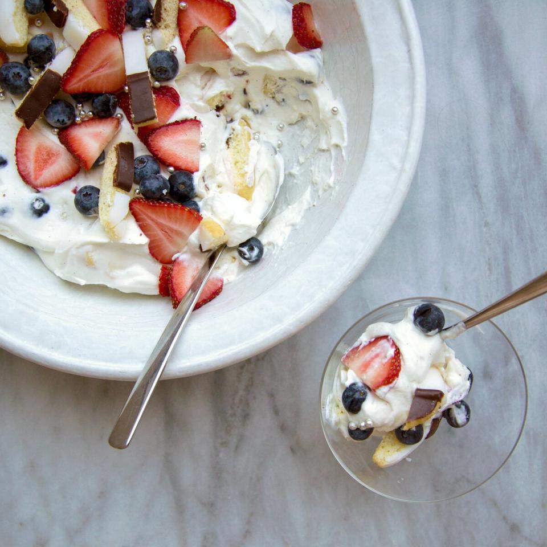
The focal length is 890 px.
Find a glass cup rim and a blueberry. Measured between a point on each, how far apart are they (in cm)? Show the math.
Glass cup rim: pixel (427, 299), depth ≈ 49.3 cm
Blueberry: pixel (163, 65), depth ≈ 46.0 cm
Gap across the image ≈ 18.7 cm
Depth gap = 49.3 - 46.0 = 3.3 cm
Distance = √(gap across the image² + depth gap²) = √(18.7² + 3.3²) = 19.0 cm
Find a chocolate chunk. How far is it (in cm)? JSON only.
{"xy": [39, 97], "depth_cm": 45.4}
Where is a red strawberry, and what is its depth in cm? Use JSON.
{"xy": [164, 226], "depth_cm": 45.7}
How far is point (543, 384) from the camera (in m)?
0.52
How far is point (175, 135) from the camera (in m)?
0.47
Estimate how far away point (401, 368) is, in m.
0.46
